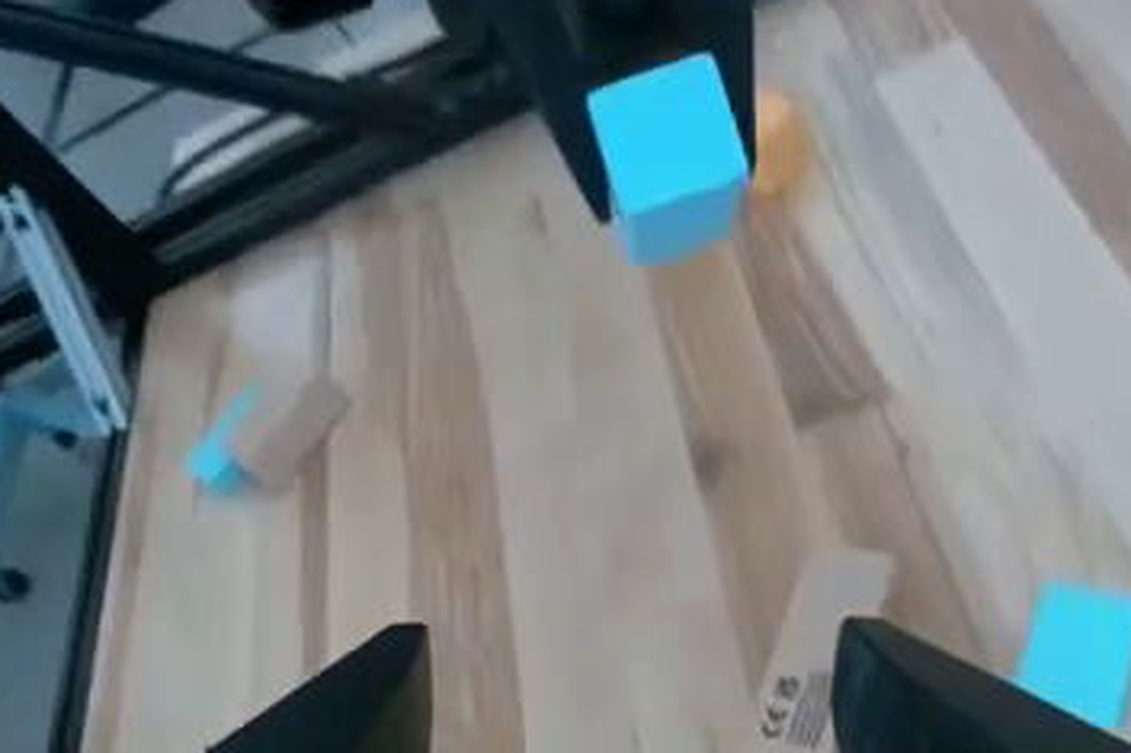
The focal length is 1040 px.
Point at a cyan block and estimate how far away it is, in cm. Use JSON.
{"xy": [664, 126], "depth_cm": 22.8}
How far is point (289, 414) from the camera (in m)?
0.525
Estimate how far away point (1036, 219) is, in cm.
41.8
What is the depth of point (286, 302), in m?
0.624
